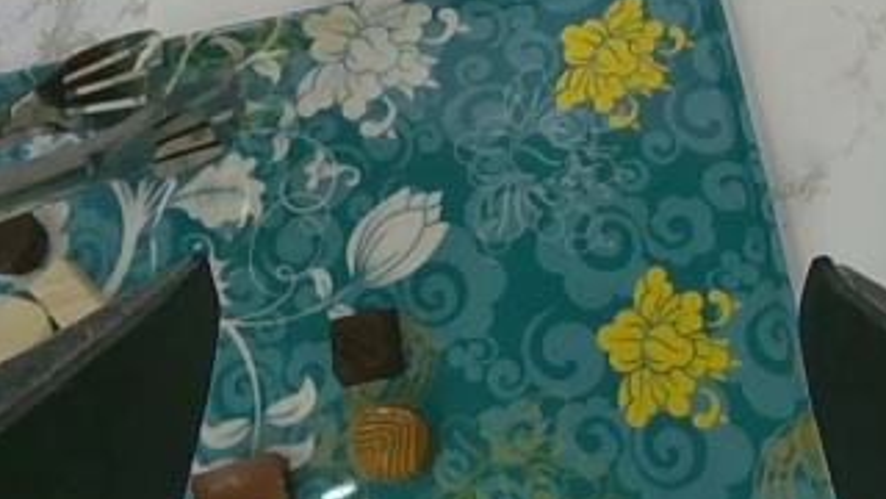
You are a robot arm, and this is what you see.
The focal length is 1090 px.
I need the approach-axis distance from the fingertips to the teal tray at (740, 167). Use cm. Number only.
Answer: 19.6
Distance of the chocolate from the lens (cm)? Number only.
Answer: 42.1
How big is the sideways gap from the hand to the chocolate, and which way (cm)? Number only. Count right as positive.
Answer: -5.5
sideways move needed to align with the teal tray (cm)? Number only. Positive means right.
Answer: 9.5
